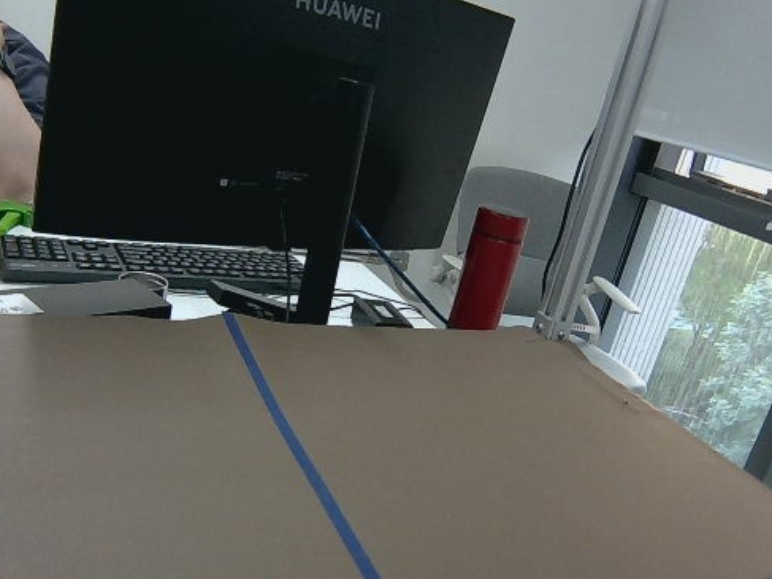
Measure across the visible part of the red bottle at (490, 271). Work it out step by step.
True size: about 5.8 cm
Endpoints: (464, 265), (512, 277)
Size in pixels = sqrt((512 - 464)^2 + (277 - 265)^2) = 49 px
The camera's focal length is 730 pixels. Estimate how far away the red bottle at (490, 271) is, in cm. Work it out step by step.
Distance from the camera = focal length * true size / size in pixels = 730 * 5.8 / 49 = 86.4 cm
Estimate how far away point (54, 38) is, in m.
0.627
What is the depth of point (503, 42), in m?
0.896
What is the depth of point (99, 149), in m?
0.684
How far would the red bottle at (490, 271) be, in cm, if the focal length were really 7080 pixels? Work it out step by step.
Distance from the camera = focal length * true size / size in pixels = 7080 * 5.8 / 49 = 838.0 cm
